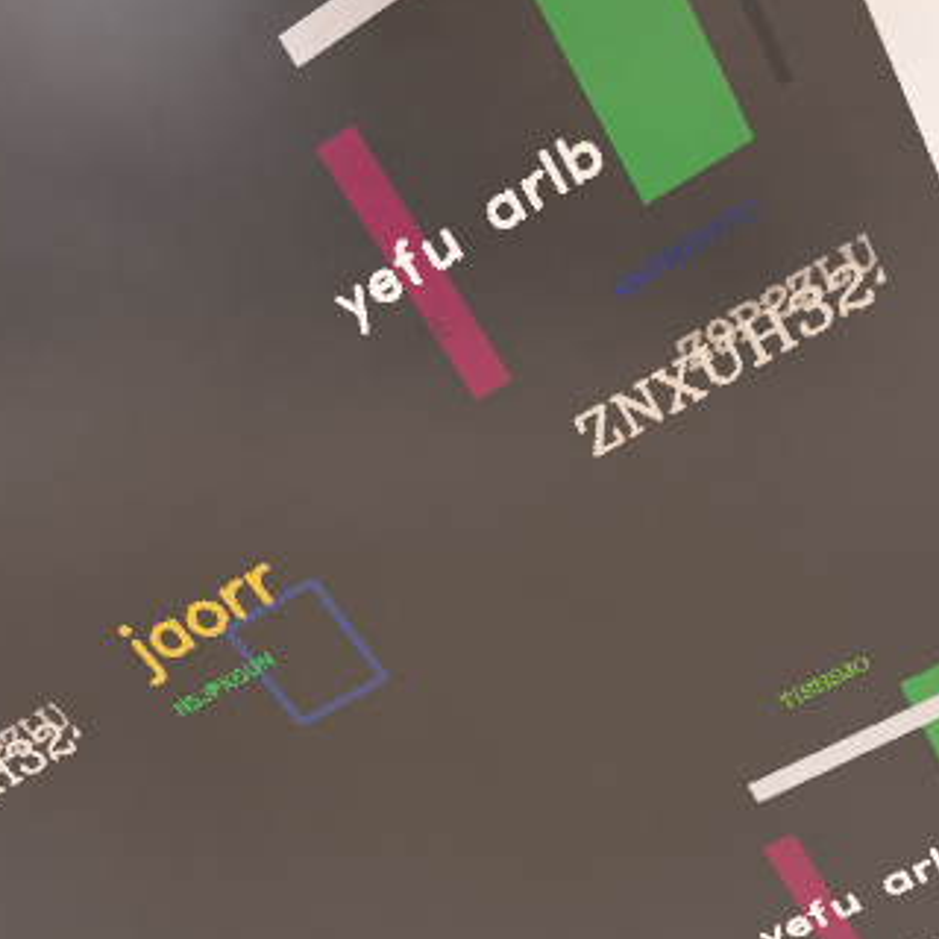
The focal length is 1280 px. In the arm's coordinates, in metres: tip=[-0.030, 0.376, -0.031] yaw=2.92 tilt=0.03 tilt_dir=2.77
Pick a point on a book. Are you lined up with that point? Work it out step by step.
Book: pixel (274, 426)
Spot straight below the gripper: (382, 488)
Error right in the image ≈ -0.012 m
Error up in the image ≈ 0.007 m
Image right, in the arm's axes = (cos(yaw), sin(yaw)) = (cos(2.92), sin(2.92)) = (-0.976, 0.220)
Image up, in the arm's axes = (-sin(yaw), cos(yaw)) = (-0.220, -0.976)
Move = error right × image right + error up × image up = -0.012 × (-0.976, 0.220) + 0.007 × (-0.220, -0.976) = (0.010, -0.009) m
Goal = tip + move = (-0.030, 0.376) + (0.010, -0.009) = (-0.020, 0.367) m
Distance to move = √(0.010² + (-0.009)²) = 0.013 m
Lined up (within 0.02 m)? 0.013 < 0.02, so yes
